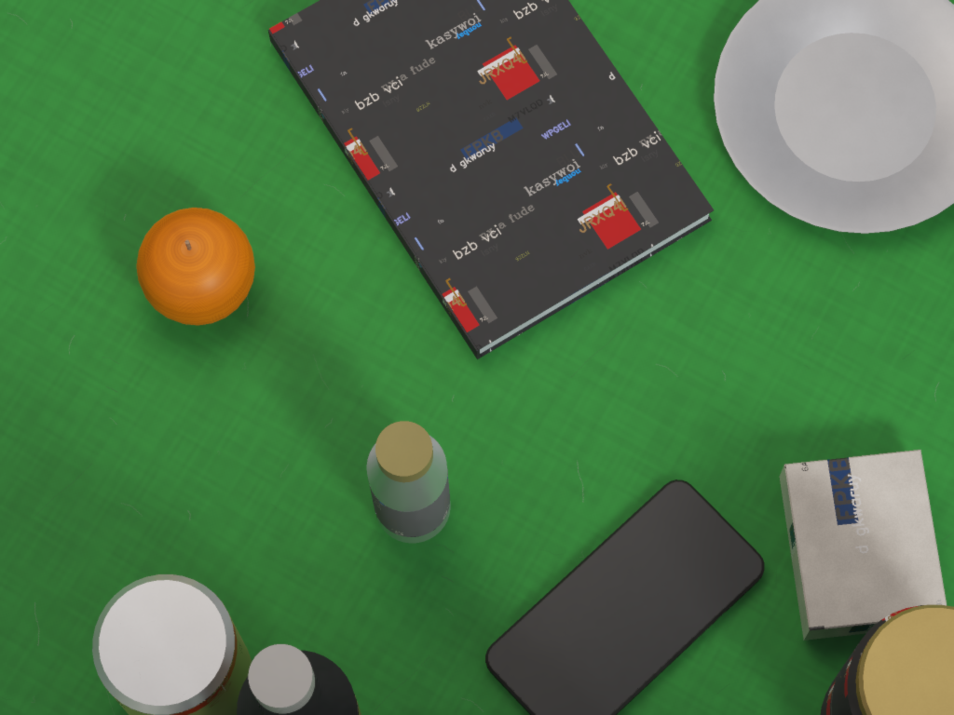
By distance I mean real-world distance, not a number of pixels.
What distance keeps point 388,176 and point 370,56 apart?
7.8 cm

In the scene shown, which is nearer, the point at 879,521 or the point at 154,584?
the point at 154,584

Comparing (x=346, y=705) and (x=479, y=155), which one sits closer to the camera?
(x=346, y=705)

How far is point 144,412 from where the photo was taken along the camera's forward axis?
1468mm

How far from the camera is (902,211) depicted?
4.867 ft

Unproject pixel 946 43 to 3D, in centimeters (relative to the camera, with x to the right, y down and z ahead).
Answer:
(28.0, -18.8, 151.8)

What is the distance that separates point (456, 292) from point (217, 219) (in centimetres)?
14.4

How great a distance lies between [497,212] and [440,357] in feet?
0.299

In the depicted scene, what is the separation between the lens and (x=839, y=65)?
1523 millimetres

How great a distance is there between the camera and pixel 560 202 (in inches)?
58.46

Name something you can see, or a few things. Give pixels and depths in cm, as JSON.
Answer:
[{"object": "bottle", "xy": [409, 482], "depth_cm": 134.2}, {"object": "box", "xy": [860, 541], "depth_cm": 141.0}]

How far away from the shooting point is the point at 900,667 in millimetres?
1270

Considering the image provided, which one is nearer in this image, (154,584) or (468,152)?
(154,584)

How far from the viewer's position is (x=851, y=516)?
141.4 centimetres

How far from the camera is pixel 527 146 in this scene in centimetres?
149.6

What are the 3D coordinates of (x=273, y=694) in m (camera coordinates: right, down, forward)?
(-0.095, 0.157, 1.185)

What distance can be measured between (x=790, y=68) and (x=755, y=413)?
216 mm

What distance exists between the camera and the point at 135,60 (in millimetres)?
1534
